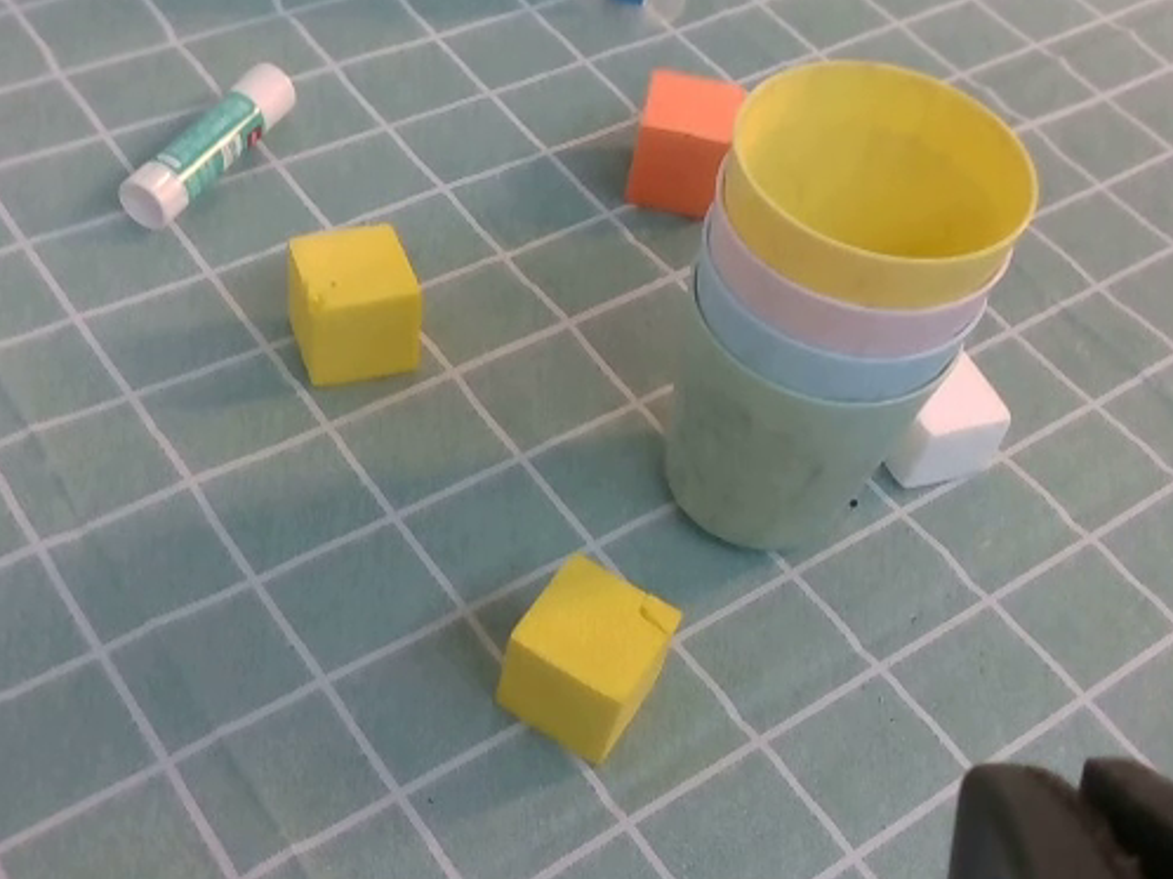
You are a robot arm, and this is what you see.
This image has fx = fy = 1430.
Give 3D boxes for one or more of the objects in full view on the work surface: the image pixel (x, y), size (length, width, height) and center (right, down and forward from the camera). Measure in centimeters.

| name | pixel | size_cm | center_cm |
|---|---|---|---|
| yellow cube | [578, 668] | [3.7, 3.7, 3.6] | [0.0, 6.3, 39.0] |
| stacked plastic cups | [863, 220] | [7.1, 6.6, 14.0] | [6.1, -2.3, 40.7] |
| yellow cube | [354, 293] | [3.8, 3.6, 3.7] | [-7.7, -4.0, 46.0] |

